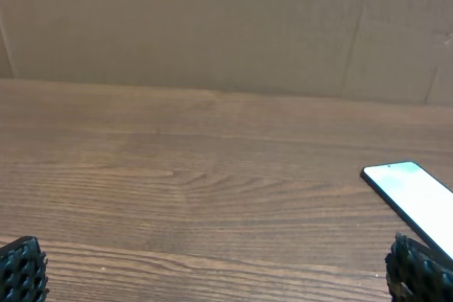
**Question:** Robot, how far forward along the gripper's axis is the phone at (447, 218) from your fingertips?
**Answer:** 19.4 centimeters

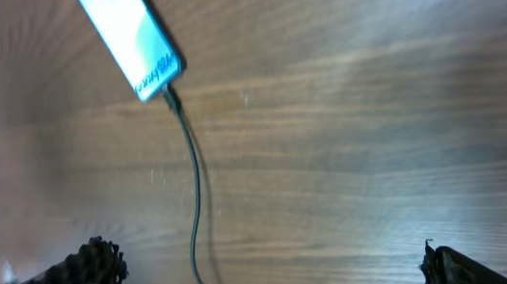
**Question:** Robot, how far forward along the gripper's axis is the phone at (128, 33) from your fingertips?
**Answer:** 23.3 centimeters

